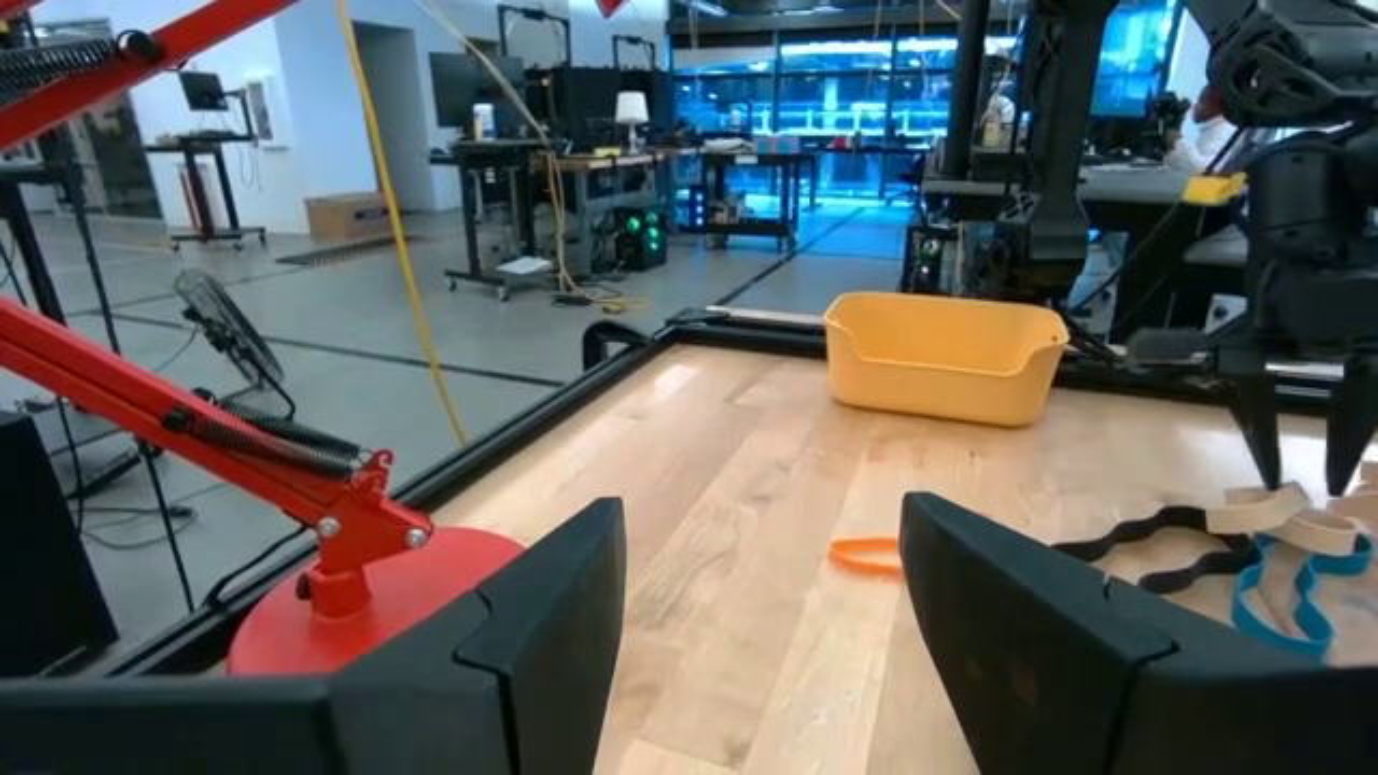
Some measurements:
(1) How wide is the half-hidden yellow bin near (963,379) from the gripper's point of view?
Solution: 0.186 meters
(2) For this image, determine the depth of the half-hidden yellow bin near (963,379).
Solution: 0.580 meters
